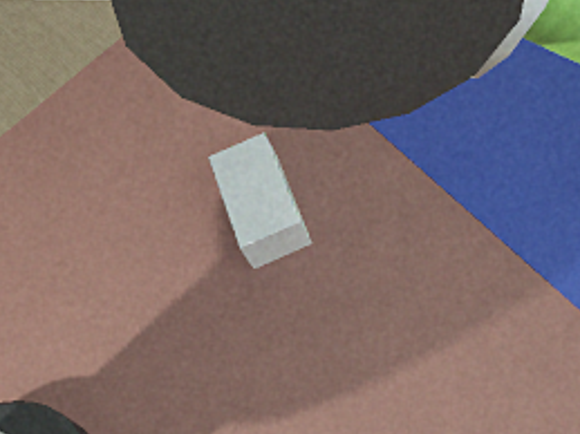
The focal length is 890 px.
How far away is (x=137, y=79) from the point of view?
833 mm

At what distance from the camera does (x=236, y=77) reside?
0.252 metres

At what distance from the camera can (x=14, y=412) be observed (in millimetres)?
643

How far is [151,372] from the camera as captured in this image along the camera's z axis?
66.9 centimetres

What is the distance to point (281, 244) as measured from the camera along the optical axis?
2.214ft

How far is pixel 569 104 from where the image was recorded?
68.2cm
